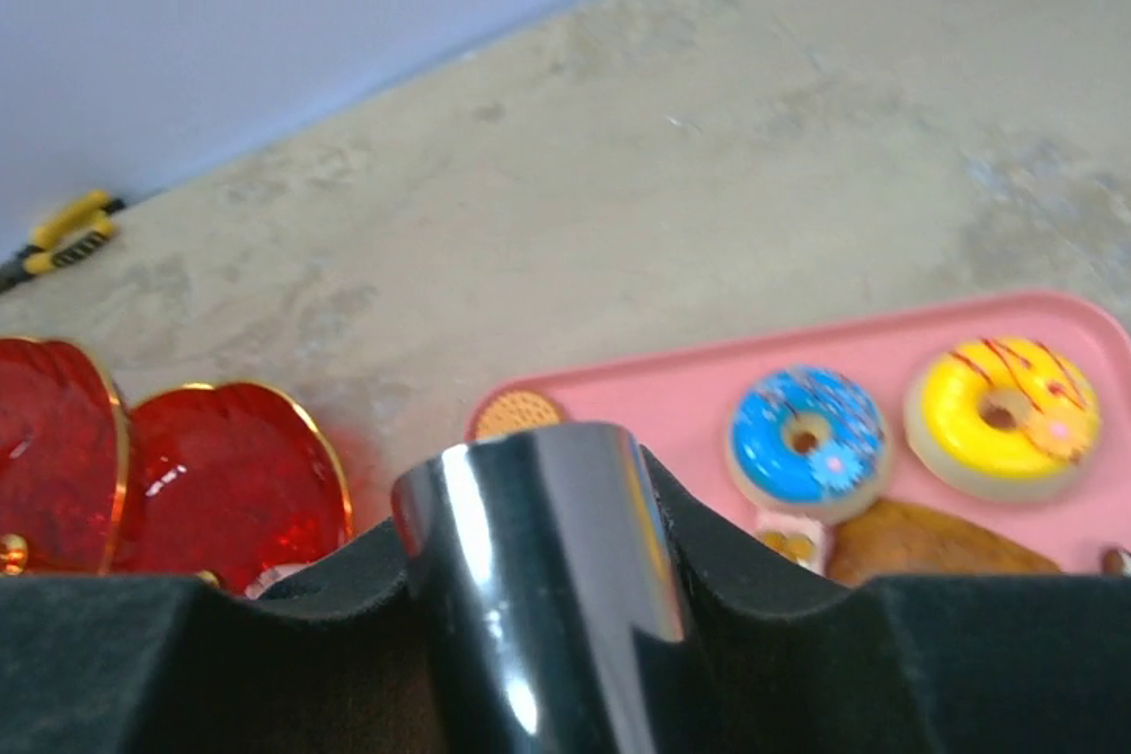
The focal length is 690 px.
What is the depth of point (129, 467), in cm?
24.6
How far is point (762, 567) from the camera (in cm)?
8.1
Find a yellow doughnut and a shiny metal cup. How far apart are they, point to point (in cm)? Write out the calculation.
Yellow doughnut: pixel (1002, 412), depth ≈ 27.7 cm
Shiny metal cup: pixel (567, 660), depth ≈ 7.1 cm
Offset in the image plane ≈ 18.0 cm
Depth offset = 27.7 - 7.1 = 20.6 cm
Total distance = √(offset in the image plane² + depth offset²) = √(18.0² + 20.6²) = 27.4 cm
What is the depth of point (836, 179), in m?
0.370
